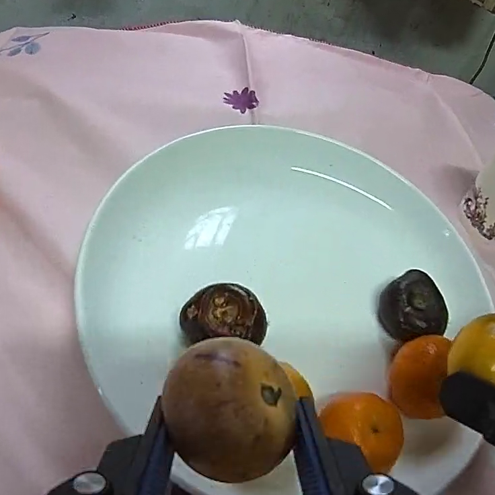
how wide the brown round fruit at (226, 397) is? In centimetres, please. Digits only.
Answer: 3.4
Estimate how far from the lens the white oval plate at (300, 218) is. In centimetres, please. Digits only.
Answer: 27.2
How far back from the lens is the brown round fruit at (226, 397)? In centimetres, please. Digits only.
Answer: 9.9
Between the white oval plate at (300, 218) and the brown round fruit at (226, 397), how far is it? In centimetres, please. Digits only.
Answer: 19.6
